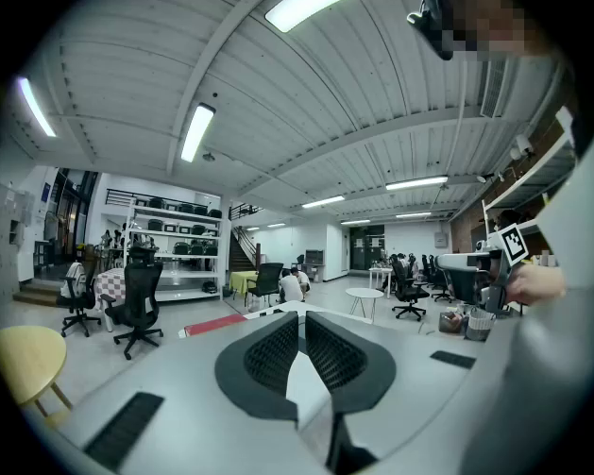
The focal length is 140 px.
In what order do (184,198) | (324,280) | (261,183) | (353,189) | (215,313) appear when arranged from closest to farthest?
(215,313)
(261,183)
(353,189)
(324,280)
(184,198)

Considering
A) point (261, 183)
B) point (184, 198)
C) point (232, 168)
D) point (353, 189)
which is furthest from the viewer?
point (184, 198)

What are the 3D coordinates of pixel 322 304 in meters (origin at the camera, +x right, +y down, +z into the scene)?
(0.595, 1.575, 3.132)

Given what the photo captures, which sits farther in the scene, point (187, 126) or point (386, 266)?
point (386, 266)

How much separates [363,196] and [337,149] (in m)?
2.140

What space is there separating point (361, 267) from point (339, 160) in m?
4.979

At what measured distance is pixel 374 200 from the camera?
431.5 cm

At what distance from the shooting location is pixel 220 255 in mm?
3302

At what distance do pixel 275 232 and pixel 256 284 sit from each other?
172.25 inches

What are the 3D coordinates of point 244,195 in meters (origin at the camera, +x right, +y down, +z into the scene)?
(-1.446, -1.168, 3.720)

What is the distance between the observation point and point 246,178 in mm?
3245

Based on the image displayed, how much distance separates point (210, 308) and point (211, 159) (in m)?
2.665

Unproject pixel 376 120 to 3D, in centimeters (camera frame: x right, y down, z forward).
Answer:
(105.9, -159.4, 146.9)

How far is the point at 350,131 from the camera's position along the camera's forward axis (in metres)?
1.758

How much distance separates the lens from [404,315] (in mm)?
2117

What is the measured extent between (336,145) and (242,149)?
5.221 ft

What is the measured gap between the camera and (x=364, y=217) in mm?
5643

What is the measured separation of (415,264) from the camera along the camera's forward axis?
12.583 feet

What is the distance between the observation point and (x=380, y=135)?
1525 mm

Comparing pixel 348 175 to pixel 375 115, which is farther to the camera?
pixel 348 175

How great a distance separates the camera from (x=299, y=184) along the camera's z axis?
141.52 inches

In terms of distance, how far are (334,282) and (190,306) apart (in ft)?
15.866

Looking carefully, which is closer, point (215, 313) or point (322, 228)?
point (215, 313)
